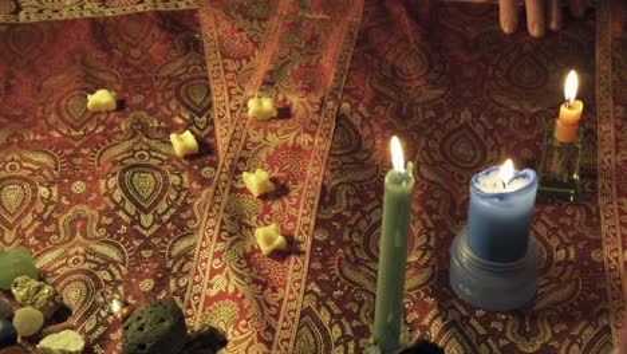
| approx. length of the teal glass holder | 5.7 cm |
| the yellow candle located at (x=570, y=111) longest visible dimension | 5.3 cm |
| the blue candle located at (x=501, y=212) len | 7.0 cm |
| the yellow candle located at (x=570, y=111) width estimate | 1.6 cm |
